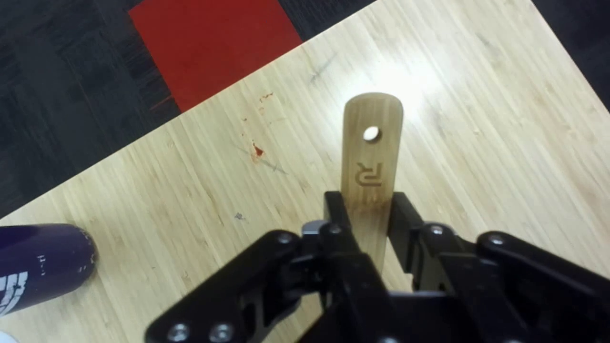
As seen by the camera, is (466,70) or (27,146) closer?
(466,70)

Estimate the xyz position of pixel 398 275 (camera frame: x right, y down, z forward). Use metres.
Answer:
(0.087, 0.096, 0.328)

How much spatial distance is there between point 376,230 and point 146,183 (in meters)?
0.284

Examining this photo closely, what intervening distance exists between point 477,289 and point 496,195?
0.270 m

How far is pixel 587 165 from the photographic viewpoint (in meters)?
0.315

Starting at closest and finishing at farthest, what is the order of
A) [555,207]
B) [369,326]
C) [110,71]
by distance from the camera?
[369,326]
[555,207]
[110,71]

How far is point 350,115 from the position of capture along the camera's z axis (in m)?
0.151

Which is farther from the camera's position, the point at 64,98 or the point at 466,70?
the point at 64,98

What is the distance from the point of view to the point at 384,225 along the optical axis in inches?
6.55

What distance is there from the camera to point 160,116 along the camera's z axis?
1.314 m

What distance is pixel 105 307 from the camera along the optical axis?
361mm

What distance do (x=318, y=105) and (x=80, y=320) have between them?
0.331m

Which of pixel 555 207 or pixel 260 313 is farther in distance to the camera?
pixel 555 207

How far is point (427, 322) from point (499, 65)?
1.059ft

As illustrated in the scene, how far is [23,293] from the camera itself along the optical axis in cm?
28.6

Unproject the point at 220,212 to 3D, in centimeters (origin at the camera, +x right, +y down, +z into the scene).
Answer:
(-8.5, 4.0, 35.4)

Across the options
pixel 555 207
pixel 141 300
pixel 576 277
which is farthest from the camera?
pixel 141 300

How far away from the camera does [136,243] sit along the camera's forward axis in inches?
14.30

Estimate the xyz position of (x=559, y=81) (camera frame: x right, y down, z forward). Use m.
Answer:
(0.236, -0.085, 0.324)

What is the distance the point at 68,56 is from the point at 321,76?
146.0 cm

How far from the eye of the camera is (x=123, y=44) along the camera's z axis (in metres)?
1.360

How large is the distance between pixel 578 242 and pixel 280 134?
0.289 metres

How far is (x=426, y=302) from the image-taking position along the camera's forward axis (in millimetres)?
93
